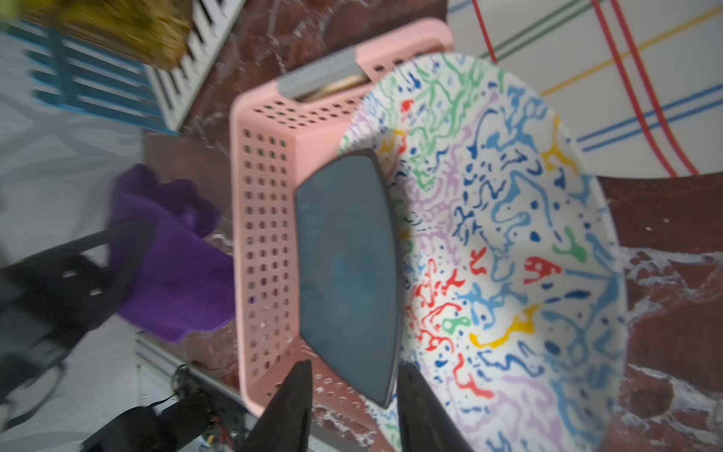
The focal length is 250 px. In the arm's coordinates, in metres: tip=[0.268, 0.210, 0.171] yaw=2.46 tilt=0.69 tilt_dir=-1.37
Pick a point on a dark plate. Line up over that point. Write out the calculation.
Dark plate: pixel (344, 266)
Spot straight below the gripper: (422, 307)
Error right in the image ~ -0.080 m
Error up in the image ~ 0.011 m
Image right, in the arm's axes = (cos(yaw), sin(yaw)) = (cos(2.46), sin(2.46)) = (-0.777, 0.630)
Image up, in the arm's axes = (-sin(yaw), cos(yaw)) = (-0.630, -0.777)
Move = error right * image right + error up * image up = -0.080 * (-0.777, 0.630) + 0.011 * (-0.630, -0.777) = (0.055, -0.059) m
Target = tip + move = (0.268, 0.210) + (0.055, -0.059) = (0.323, 0.151) m
Distance to move = sqrt(0.055**2 + (-0.059)**2) = 0.081 m
Lined up already (within 0.02 m)? 0.081 >= 0.02, so no
